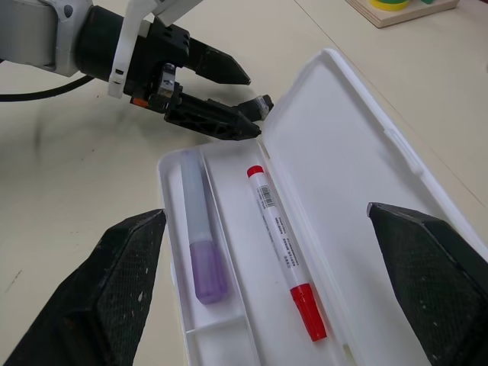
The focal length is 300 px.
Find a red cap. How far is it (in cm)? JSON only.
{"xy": [302, 293], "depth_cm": 19.2}
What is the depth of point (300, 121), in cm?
22.1
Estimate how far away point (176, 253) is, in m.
0.22
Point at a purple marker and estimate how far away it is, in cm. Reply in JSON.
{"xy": [209, 276], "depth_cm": 18.7}
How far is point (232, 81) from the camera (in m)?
0.29
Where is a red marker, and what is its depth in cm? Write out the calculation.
Location: (290, 263)
Endpoints: (254, 166), (320, 339)
Apparent size = sqrt((320 - 254)^2 + (339 - 166)^2) = 185 px
True size ≈ 13.1 cm
Distance = focal length * true size / apparent size = 300 * 13.1 / 185 = 21.2 cm
